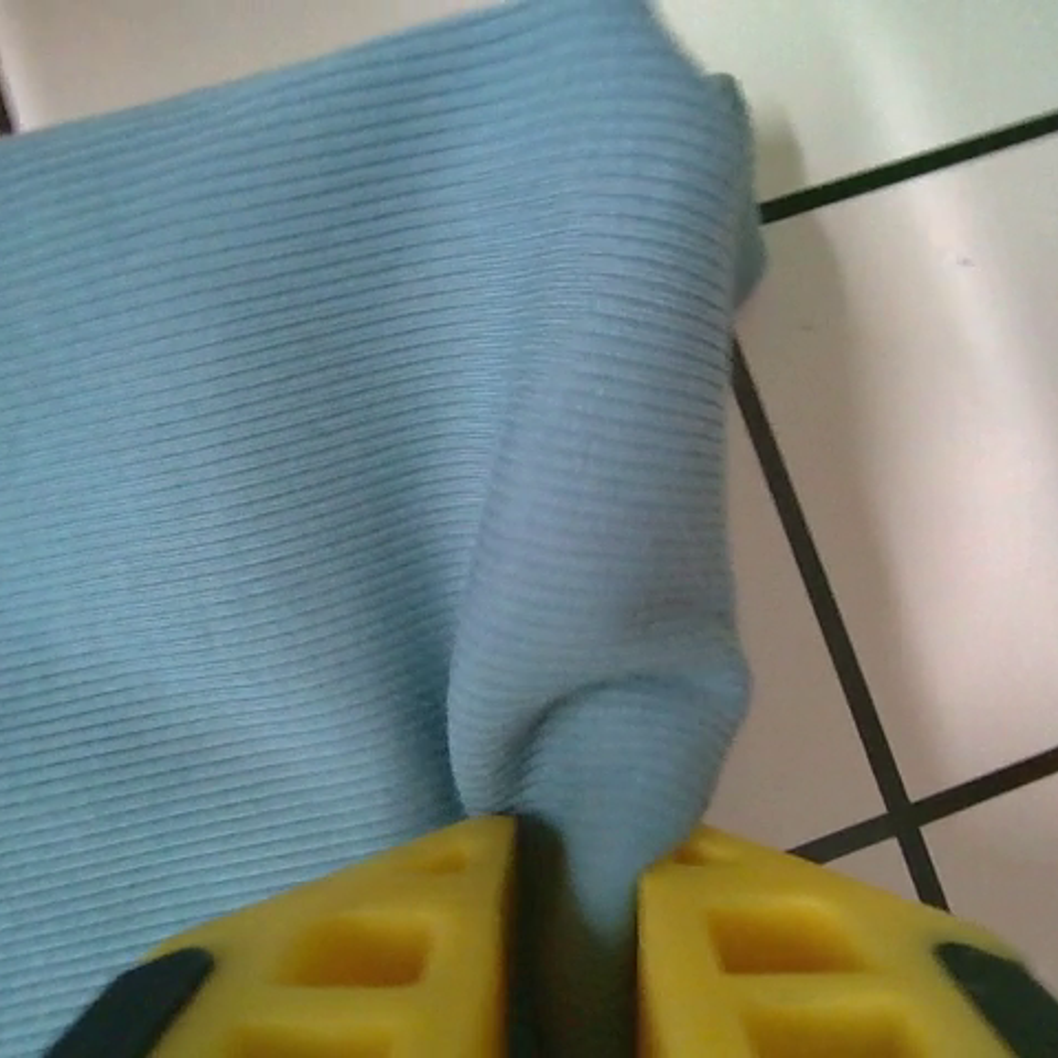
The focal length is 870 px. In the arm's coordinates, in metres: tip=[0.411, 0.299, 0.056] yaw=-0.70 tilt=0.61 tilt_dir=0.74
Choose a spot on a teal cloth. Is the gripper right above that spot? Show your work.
Teal cloth: at (605, 730)
Spot straight below the gripper: (567, 859)
Offset right in the image ≈ 0.002 m
Offset up in the image ≈ 0.015 m
Image right, in the arm's axes = (cos(yaw), sin(yaw)) = (cos(-0.70), sin(-0.70)) = (0.765, -0.644)
Image up, in the arm's axes = (-sin(yaw), cos(yaw)) = (0.644, 0.765)
Move = offset right × image right + offset up × image up = 0.002 × (0.765, -0.644) + 0.015 × (0.644, 0.765) = (0.011, 0.010) m
New position = tip + move = (0.411, 0.299) + (0.011, 0.010) = (0.422, 0.309) m
Length of the move = √(0.011² + 0.010²) = 0.015 m
Lined up (within 0.02 m)? 0.015 < 0.02, so yes
